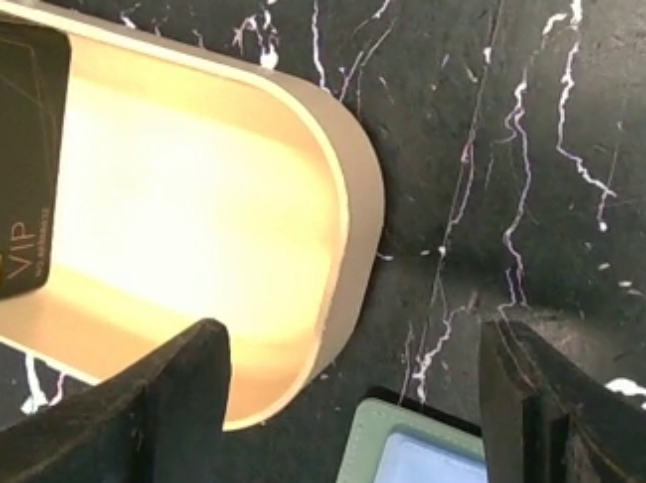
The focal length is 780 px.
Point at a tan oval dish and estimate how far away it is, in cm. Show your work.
Location: (223, 189)
Opposite edges: (38, 357), (136, 31)
Span in the image = sqrt((136 - 38)^2 + (357 - 31)^2) = 340 px
Physical span ≈ 10.3 cm
Distance = focal length * physical span / span in the image = 780 * 10.3 / 340 = 23.6 cm
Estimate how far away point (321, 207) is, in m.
0.24
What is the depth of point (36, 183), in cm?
25.9
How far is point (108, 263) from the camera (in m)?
0.27
